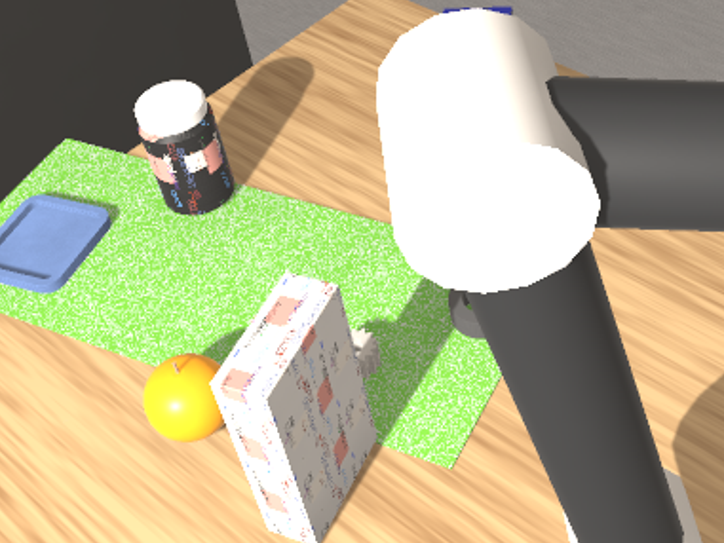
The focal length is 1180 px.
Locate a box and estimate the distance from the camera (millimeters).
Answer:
(297,407), 731 millimeters

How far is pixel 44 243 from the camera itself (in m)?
1.059

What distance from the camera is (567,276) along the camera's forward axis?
440 mm

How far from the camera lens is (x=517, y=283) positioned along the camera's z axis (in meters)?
0.417

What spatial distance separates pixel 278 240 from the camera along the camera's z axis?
1.020m

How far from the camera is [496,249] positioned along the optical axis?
0.404 meters

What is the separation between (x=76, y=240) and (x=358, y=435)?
0.364 metres

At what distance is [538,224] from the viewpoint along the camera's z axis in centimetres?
39.7

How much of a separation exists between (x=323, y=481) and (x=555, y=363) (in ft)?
1.161

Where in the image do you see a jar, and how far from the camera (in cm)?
[185,147], 99.6 cm

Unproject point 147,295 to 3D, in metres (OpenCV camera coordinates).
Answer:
(-0.177, 0.019, 1.000)

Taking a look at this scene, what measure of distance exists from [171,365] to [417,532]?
21.3cm

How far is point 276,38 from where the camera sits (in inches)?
102.02

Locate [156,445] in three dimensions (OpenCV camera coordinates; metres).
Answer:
(-0.150, 0.127, 0.894)

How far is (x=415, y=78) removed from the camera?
1.339ft

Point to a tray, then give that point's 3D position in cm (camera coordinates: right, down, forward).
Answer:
(42,243), at (-27.8, -2.5, 106.0)
